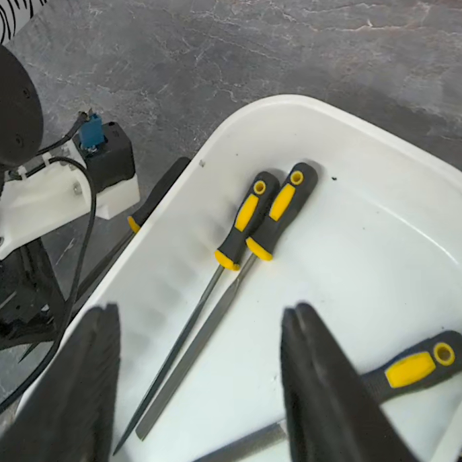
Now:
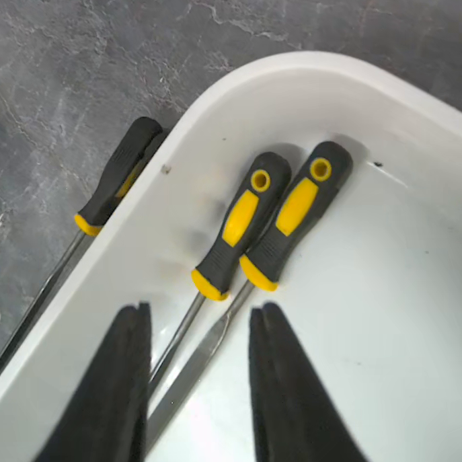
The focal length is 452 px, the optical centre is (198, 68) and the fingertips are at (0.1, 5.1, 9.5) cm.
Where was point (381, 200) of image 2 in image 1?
[335, 200]
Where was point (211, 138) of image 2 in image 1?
[229, 151]
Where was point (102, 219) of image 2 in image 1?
[150, 211]
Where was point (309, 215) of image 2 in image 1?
[290, 206]
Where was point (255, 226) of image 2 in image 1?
[256, 217]
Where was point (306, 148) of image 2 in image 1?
[290, 171]
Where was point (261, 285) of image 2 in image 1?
[262, 256]
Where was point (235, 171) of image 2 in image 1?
[243, 182]
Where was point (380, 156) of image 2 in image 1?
[335, 173]
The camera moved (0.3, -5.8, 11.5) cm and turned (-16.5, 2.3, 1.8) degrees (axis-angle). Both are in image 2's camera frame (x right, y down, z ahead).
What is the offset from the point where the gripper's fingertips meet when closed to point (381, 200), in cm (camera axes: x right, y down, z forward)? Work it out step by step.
Match in image 1: (335, 200)
Lens distortion: small
Without the rotation = (335, 200) rotated by (16.5, -2.3, -1.8) degrees = (312, 62)
Disparity in y = 62 - 200 = -138 px
Pixels from centre = 62 - 68 = -6 px
Depth = (focal length * move down - pixels from centre * move ahead) / disparity = (452 * (-5.8) - (-6) * 11.5) / (-138) = (-2621.6 - (-69)) / (-138) = -2552.6 / (-138) = 18.5 cm
Right of the camera ~ 7.5 cm
Down from the camera ~ 5.1 cm
Offset = (right, down, depth) - fingertips = (7.5, 5.1, 18.5) - (0.1, 5.1, 9.5) = (7.4, 0.0, 9.0) cm
Between the fingers? no
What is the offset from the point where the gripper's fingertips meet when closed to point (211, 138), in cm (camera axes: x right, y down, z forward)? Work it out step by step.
Match in image 1: (229, 151)
Lens distortion: small
Without the rotation = (229, 151) rotated by (16.5, -2.3, -1.8) degrees = (211, 19)
Disparity in y = 19 - 138 = -119 px
Pixels from centre = 19 - 68 = -49 px
Depth = (focal length * move down - pixels from centre * move ahead) / disparity = (452 * (-5.8) - (-49) * 11.5) / (-119) = (-2621.6 - (-563.5)) / (-119) = -2058.1 / (-119) = 17.3 cm
Right of the camera ~ 0.5 cm
Down from the camera ~ 2.5 cm
Offset = (right, down, depth) - fingertips = (0.5, 2.5, 17.3) - (0.1, 5.1, 9.5) = (0.4, -2.6, 7.8) cm
Between the fingers? no
